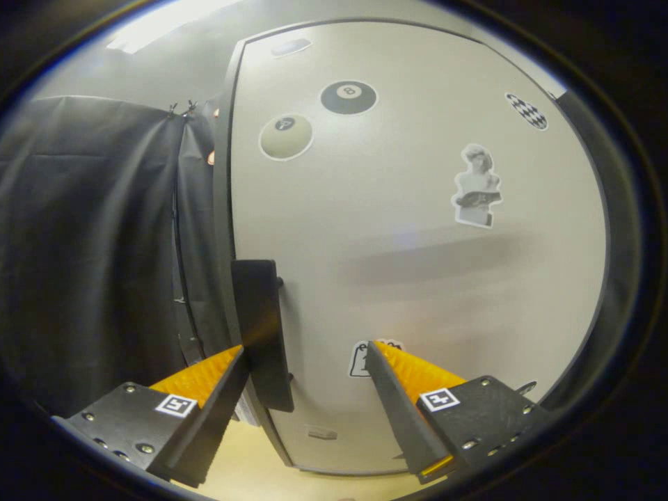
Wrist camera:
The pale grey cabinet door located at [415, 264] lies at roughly 0.118 m from the camera.
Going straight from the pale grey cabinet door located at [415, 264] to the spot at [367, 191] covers 0.053 m.
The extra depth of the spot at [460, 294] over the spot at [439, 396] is 0.048 m.
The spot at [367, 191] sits 0.123 m from the camera.
